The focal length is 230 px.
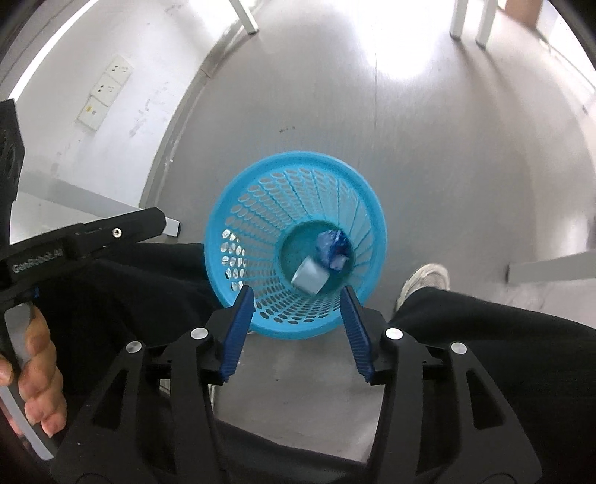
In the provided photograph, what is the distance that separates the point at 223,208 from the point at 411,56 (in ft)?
2.925

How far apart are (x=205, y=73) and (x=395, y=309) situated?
1151 millimetres

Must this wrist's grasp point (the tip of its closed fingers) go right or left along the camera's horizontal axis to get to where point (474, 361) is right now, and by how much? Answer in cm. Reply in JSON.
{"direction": "right", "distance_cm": 6.2}

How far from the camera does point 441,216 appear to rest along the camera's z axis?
0.494 m

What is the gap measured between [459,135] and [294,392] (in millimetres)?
866

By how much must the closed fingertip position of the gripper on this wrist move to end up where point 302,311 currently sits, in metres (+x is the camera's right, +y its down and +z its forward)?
(0.011, 0.097, 0.266)

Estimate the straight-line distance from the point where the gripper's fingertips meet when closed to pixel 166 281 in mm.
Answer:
269

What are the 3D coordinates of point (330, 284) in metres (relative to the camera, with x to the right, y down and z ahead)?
(0.080, 0.109, 0.507)

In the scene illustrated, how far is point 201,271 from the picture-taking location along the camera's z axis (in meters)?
0.411

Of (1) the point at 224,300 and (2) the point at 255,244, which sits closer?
(1) the point at 224,300

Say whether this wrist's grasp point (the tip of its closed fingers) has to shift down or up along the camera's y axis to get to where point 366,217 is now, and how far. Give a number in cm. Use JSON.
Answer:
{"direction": "up", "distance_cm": 6.5}

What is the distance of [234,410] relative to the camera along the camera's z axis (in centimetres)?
51.9

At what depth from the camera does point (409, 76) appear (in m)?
0.582

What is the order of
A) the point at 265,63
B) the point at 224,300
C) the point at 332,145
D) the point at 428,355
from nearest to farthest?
the point at 428,355 < the point at 224,300 < the point at 332,145 < the point at 265,63

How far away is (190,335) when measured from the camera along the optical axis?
0.236 ft

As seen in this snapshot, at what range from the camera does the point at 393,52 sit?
614 millimetres

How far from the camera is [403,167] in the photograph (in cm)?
54.0

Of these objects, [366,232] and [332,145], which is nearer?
[366,232]

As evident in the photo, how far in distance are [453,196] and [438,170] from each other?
0.082 metres

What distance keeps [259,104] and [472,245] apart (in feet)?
2.586

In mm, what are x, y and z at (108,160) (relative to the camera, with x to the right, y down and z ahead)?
(-574, -234, 502)

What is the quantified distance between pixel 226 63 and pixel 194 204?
71.3 centimetres

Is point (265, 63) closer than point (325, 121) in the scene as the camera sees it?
No

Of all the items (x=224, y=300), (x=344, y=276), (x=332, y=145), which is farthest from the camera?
(x=332, y=145)

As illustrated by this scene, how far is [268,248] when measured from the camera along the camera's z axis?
532 mm

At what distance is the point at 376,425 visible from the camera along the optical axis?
1.387ft

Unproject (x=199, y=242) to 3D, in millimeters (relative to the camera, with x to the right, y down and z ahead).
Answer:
(-287, 19, 645)
